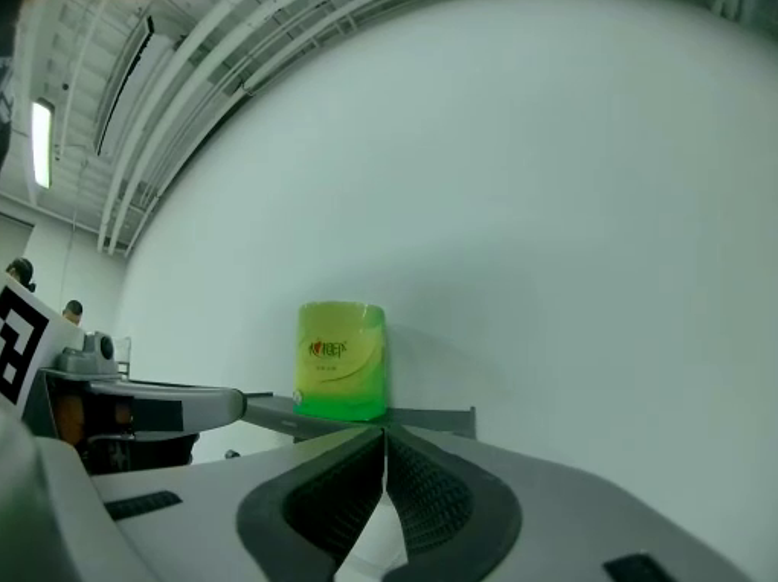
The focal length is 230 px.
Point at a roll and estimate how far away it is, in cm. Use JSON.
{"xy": [342, 361], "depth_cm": 19.5}
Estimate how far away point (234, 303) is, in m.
0.436
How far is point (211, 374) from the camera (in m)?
0.432
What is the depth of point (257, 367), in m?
0.360
